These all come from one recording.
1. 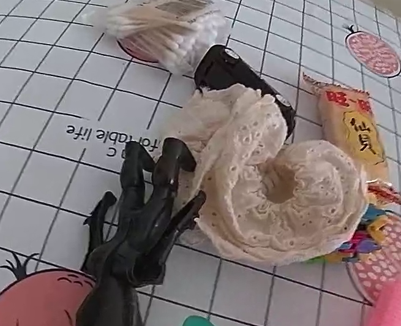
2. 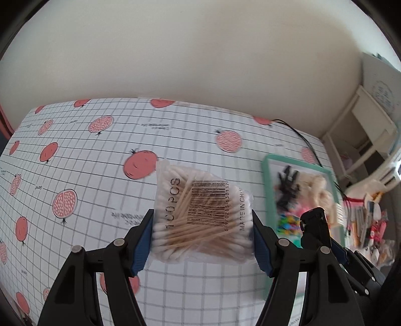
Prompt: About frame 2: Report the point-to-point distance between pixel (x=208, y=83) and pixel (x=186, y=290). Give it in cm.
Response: I'd say 50.7 centimetres.

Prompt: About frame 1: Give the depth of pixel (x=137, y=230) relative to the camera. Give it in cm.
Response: Its depth is about 15.7 centimetres.

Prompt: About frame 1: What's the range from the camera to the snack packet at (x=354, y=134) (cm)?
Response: 22.1 centimetres, roughly.

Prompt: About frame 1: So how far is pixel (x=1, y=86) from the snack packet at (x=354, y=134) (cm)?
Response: It's about 22.4 centimetres.

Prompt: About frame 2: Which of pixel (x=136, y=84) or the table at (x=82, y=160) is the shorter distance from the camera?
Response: The closer one is the table at (x=82, y=160).

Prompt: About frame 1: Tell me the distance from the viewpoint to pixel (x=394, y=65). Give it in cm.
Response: Its depth is about 33.2 centimetres.

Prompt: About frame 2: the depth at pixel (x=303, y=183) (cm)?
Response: Maybe 28.2 centimetres.

